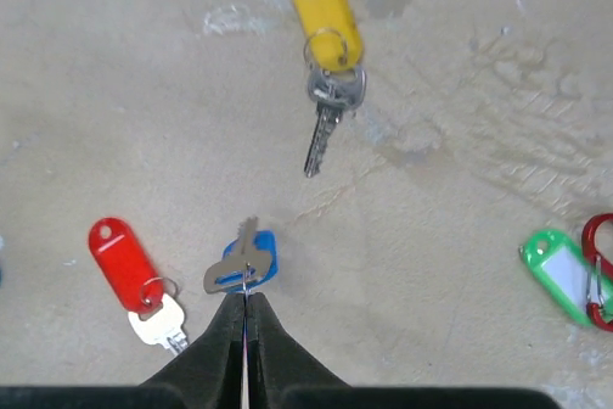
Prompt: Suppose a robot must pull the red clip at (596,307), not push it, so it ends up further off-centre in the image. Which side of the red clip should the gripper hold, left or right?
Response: right

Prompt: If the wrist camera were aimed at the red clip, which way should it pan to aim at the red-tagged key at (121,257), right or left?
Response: left

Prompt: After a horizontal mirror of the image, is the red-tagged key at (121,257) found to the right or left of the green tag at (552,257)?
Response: right

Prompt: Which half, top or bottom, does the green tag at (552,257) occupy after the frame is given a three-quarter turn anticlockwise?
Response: bottom

